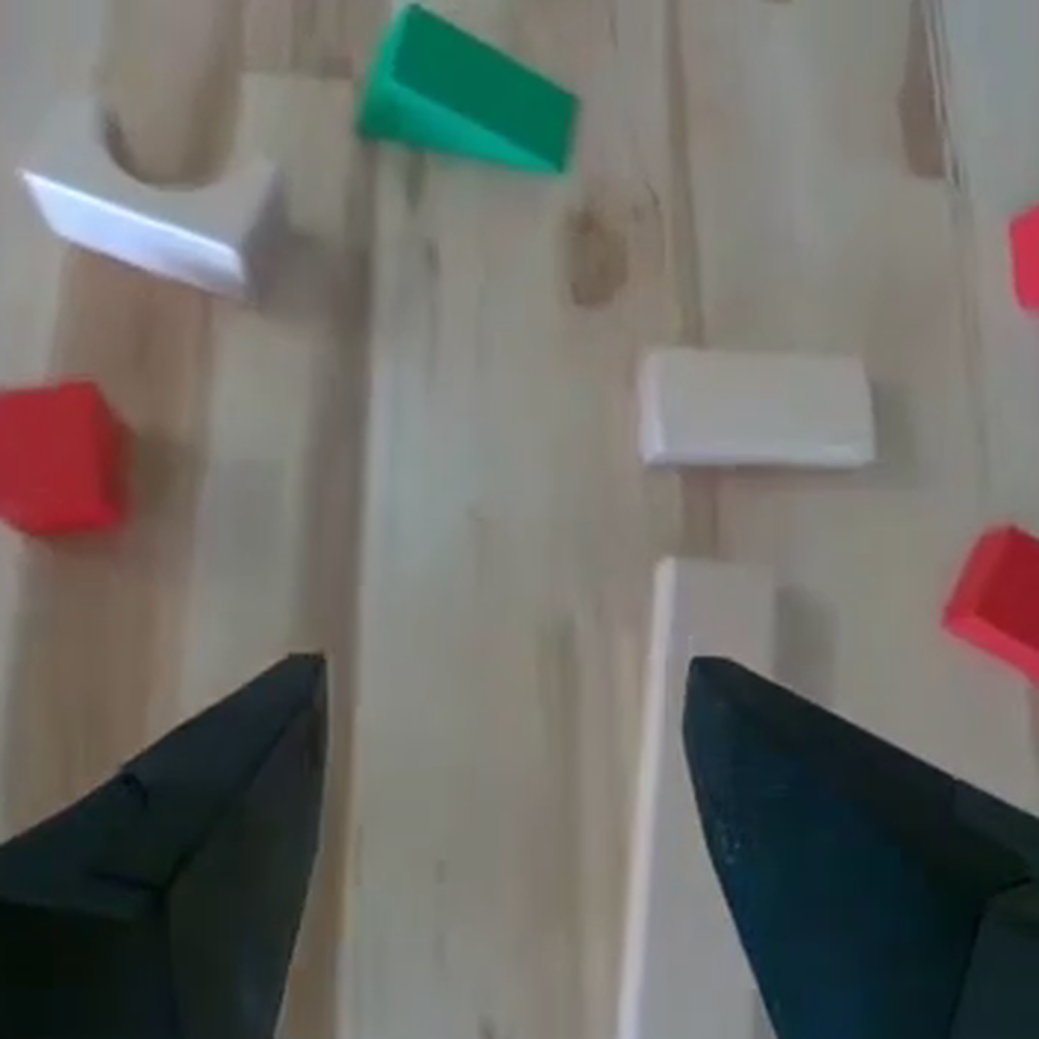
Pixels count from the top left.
1. If you walked around to the far side and faced the camera, would the plain wood block at pixel (687,987) be on your right or left relative to the green block at pixel (460,101)? Format: JSON
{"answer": "left"}
2. Which way should a wrist camera swing, left or right, to re-center its view from the green block at pixel (460,101) to the plain wooden block at pixel (740,410)? Format: JSON
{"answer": "right"}
3. Right or left: which direction should I push the plain wooden block at pixel (740,410) to close its gap with the photo's centre line? Format: JSON
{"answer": "left"}
